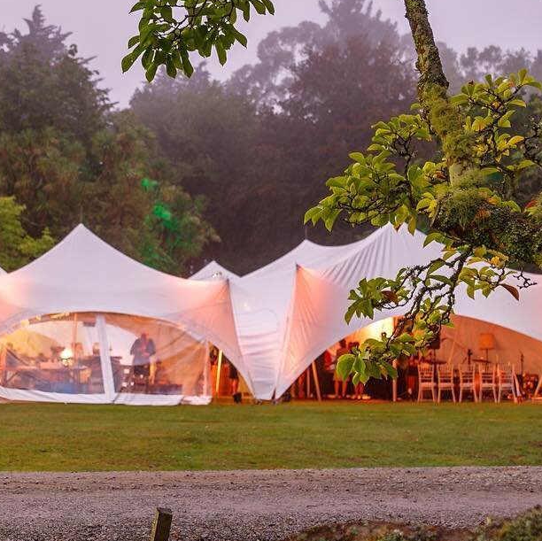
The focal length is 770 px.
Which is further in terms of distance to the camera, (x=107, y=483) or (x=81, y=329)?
(x=81, y=329)

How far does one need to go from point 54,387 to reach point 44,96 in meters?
23.7

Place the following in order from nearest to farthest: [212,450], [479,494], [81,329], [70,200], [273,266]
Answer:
[479,494] → [212,450] → [81,329] → [273,266] → [70,200]

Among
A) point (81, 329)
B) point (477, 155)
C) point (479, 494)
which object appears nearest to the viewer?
point (477, 155)

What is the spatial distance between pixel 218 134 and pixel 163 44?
4963 centimetres

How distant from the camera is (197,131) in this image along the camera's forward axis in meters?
51.8

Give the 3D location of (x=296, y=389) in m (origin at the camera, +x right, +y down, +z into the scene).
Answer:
(0.66, 3.64, 24.44)

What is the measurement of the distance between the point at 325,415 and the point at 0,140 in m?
24.0

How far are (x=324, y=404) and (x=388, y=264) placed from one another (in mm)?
4029

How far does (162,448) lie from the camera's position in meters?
11.2

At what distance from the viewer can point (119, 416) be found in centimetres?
1571

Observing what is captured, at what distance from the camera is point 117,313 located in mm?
17953

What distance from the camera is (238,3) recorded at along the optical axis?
10.9ft

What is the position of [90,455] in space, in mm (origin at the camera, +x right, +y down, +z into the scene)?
(-2461, 2519, 10314)

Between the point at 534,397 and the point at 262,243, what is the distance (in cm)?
2460

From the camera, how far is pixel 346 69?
51.6m

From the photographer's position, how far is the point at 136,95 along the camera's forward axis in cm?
6153

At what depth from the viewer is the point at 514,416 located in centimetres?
1790

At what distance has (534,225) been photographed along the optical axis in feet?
9.89

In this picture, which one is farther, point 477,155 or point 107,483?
point 107,483

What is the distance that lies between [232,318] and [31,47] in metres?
28.0

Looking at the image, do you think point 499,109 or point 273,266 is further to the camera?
point 273,266

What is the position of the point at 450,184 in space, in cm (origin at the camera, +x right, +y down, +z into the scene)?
(68, -34, 318)
